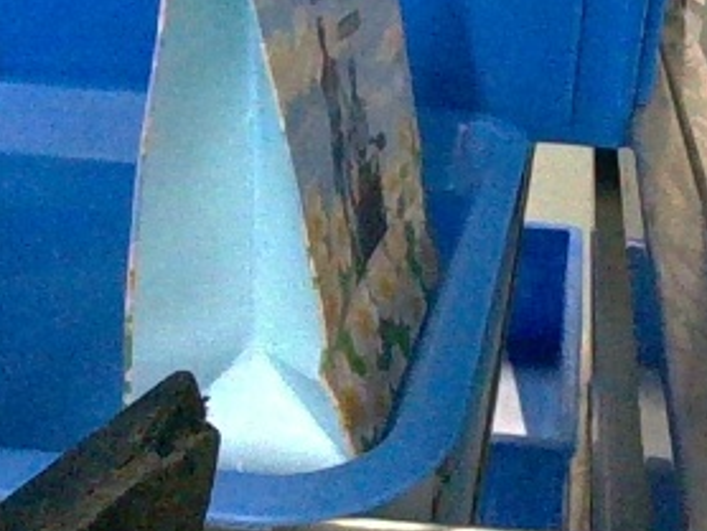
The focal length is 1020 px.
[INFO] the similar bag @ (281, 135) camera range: 23.5 centimetres
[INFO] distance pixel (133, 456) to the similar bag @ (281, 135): 15.1 centimetres
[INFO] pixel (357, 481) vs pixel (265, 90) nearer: pixel (357, 481)
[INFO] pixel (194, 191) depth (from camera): 24.3 centimetres
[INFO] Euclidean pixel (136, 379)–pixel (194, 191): 4.6 centimetres
